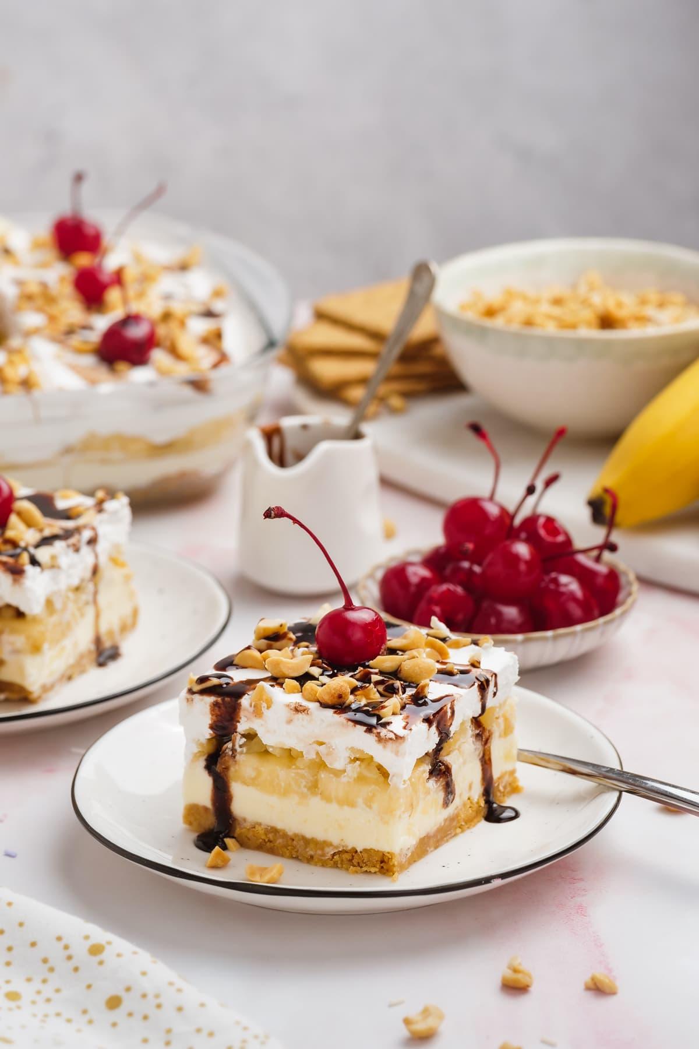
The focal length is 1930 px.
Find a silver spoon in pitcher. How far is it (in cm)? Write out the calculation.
Position in the image: (396, 337)
Opposite edges: (348, 440), (432, 263)
Size in the image = sqrt((432 - 348)^2 + (440 - 263)^2) = 196 px
Actual size: about 8.4 cm
Distance from the camera = focal length * actual size / size in the image = 1930 * 8.4 / 196 = 82.7 cm
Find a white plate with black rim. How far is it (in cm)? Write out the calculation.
Position in the image: (458, 869)
Opposite edges: (77, 814), (609, 818)
Size in the image = sqrt((609 - 77)^2 + (818 - 814)^2) = 532 px
Actual size: about 16.4 cm
Distance from the camera = focal length * actual size / size in the image = 1930 * 16.4 / 532 = 59.5 cm
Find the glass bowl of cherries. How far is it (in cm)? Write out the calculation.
Position in the image: (511, 576)
Opposite edges: (368, 571), (636, 584)
Size in the image = sqrt((636 - 368)^2 + (584 - 571)^2) = 268 px
Actual size: about 9.8 cm
Distance from the camera = focal length * actual size / size in the image = 1930 * 9.8 / 268 = 70.6 cm
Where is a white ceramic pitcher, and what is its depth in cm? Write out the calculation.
Position in the image: (311, 497)
Opposite edges: (307, 594), (309, 415)
Size in the image = sqrt((309 - 307)^2 + (594 - 415)^2) = 179 px
Actual size: about 7.2 cm
Distance from the camera = focal length * actual size / size in the image = 1930 * 7.2 / 179 = 77.6 cm
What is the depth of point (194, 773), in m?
0.596
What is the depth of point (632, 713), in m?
0.689
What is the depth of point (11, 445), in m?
0.818
